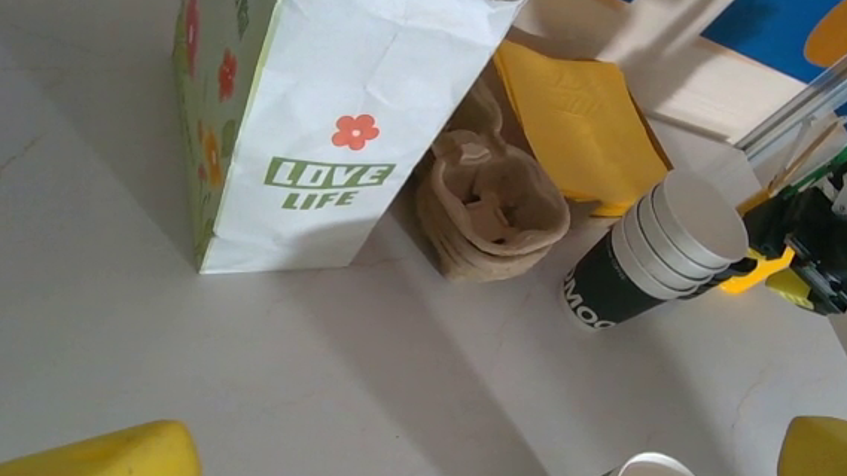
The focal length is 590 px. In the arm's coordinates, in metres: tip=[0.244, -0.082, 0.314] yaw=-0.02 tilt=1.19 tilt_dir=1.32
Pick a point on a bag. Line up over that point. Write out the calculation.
Bag: pixel (349, 2)
Going straight down, the gripper lands: below the picture
Offset right in the picture: about -0.031 m
Offset up in the picture: about 0.198 m
Picture right, in the arm's axes = (cos(yaw), sin(yaw)) = (cos(-0.02), sin(-0.02)) = (1.000, -0.020)
Picture up, in the arm's axes = (-sin(yaw), cos(yaw)) = (0.020, 1.000)
Move = offset right * picture right + offset up * picture up = -0.031 * (1.000, -0.020) + 0.198 * (0.020, 1.000) = (-0.027, 0.199) m
Target = tip + move = (0.244, -0.082) + (-0.027, 0.199) = (0.217, 0.117) m
Distance to move = sqrt((-0.027)^2 + 0.199^2) = 0.201 m
Lined up before the move (within 0.02 m)? 0.201 >= 0.02, so no
